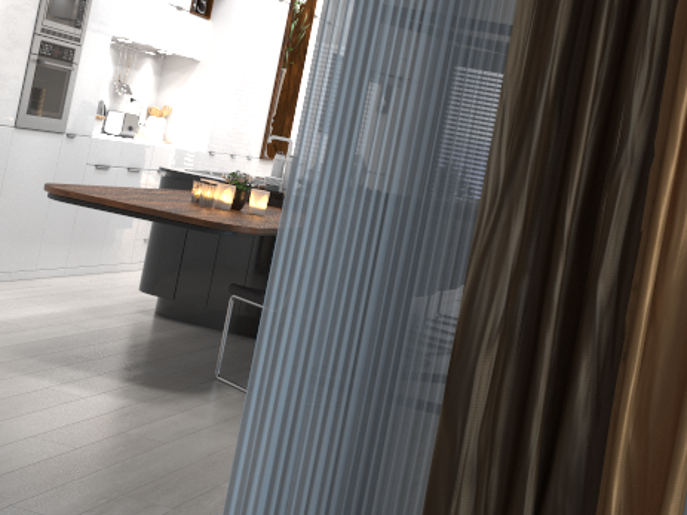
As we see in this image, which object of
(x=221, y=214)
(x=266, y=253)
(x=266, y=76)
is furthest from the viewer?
(x=266, y=76)

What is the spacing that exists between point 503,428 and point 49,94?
582 centimetres

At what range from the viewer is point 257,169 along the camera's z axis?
12.0 m

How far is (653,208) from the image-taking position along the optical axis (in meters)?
3.04

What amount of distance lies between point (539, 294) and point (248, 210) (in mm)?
3948

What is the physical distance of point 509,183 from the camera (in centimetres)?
310

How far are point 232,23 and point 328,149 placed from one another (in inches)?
300

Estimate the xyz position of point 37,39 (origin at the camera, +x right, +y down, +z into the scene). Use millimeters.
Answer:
(-1847, -1320, 7989)

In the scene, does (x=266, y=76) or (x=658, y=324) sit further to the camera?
(x=266, y=76)

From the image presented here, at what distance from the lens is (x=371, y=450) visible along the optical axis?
3.38 m

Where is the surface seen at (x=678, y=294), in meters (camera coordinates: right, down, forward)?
(0.79, 0.09, 3.09)

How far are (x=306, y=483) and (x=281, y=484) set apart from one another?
77 mm

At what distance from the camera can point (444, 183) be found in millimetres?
3311

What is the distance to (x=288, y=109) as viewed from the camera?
12.6 metres

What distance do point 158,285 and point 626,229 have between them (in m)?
5.11

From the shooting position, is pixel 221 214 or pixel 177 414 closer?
pixel 177 414

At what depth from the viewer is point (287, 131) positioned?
12.6m

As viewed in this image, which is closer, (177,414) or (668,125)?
(668,125)

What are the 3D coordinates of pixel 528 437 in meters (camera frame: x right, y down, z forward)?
(0.43, 0.42, 3.10)

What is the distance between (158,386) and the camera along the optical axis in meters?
6.07

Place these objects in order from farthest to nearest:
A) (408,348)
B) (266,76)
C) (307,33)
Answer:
(307,33), (266,76), (408,348)

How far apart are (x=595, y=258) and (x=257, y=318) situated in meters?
4.76

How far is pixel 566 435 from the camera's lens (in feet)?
10.3
